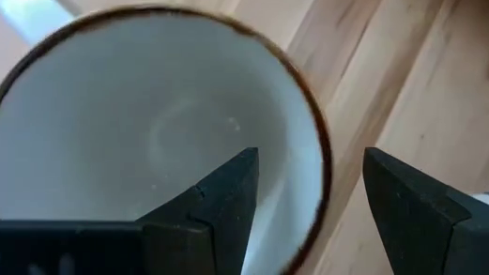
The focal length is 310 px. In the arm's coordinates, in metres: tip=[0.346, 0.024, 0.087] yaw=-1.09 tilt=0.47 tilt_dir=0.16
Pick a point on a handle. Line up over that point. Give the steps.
Handle: pixel (38, 10)
Spot straight below the gripper: (315, 161)
Gap right in the image ≈ -0.089 m
Gap up in the image ≈ 0.048 m
Image right, in the arm's axes = (cos(yaw), sin(yaw)) = (cos(-1.09), sin(-1.09)) = (0.462, -0.887)
Image up, in the arm's axes = (-sin(yaw), cos(yaw)) = (0.887, 0.462)
Move = gap right × image right + gap up × image up = -0.089 × (0.462, -0.887) + 0.048 × (0.887, 0.462) = (0.001, 0.101) m
Target = tip + move = (0.346, 0.024) + (0.001, 0.101) = (0.347, 0.125) m
Length of the move = √(0.001² + 0.101²) = 0.101 m
Lined up already (within 0.02 m)? 0.101 ≥ 0.02, so no
